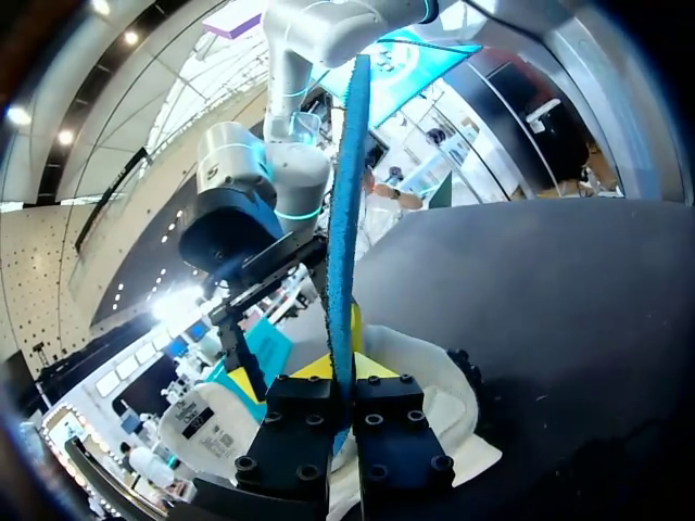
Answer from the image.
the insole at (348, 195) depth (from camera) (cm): 6
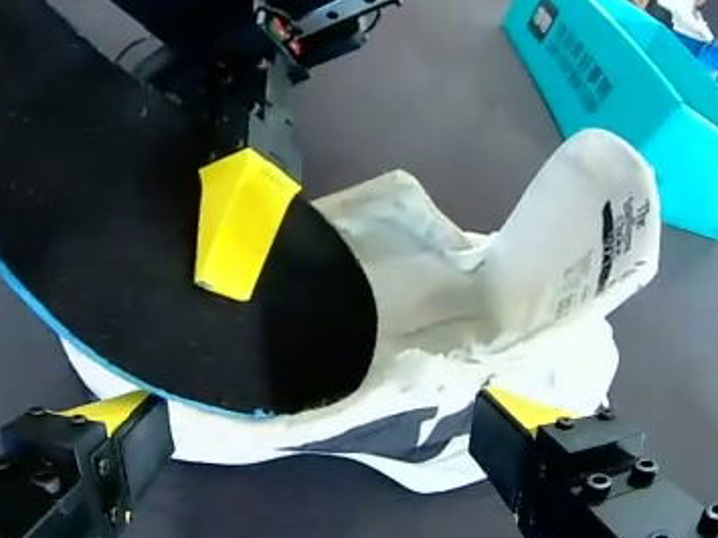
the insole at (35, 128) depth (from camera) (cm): 7
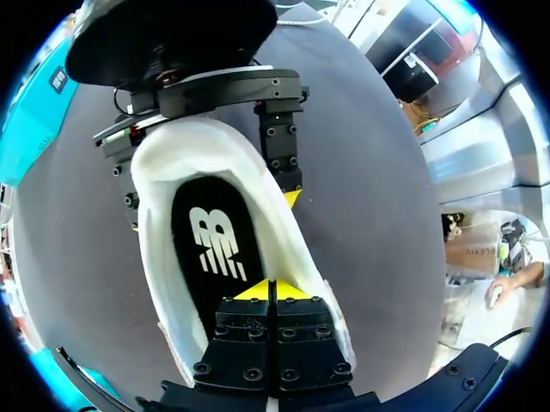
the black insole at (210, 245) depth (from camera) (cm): 12
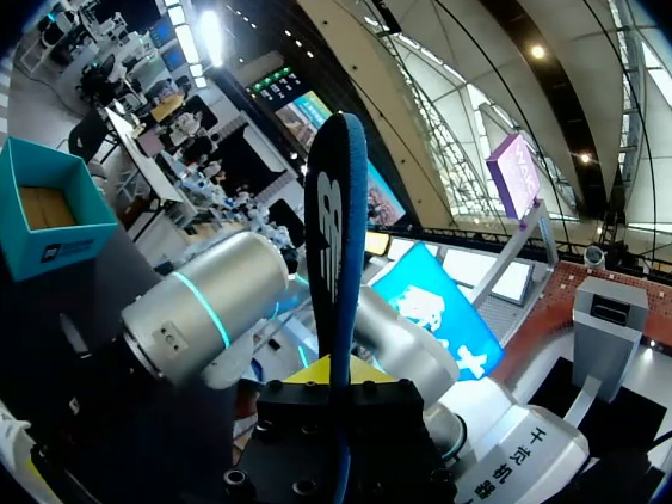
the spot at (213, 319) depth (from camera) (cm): 20
